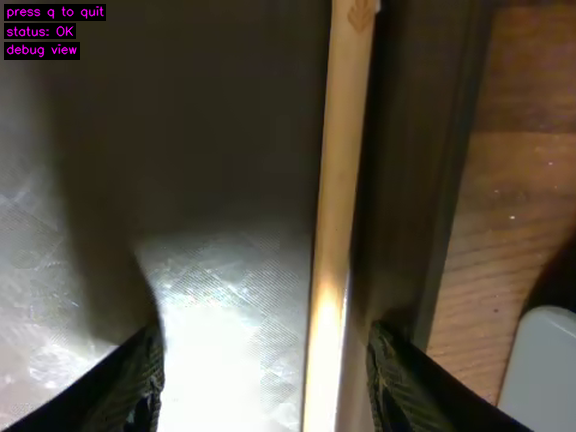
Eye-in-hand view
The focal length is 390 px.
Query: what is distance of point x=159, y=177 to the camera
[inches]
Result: about 3.1 inches
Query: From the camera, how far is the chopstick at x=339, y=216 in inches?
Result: about 3.5 inches
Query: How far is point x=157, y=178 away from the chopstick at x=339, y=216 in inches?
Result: about 1.6 inches
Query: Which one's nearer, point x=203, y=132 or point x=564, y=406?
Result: point x=203, y=132
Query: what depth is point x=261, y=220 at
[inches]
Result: about 3.5 inches
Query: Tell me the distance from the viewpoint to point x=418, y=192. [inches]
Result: about 3.5 inches
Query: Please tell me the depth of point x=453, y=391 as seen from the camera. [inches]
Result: about 2.5 inches
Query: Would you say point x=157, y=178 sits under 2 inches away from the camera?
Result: no
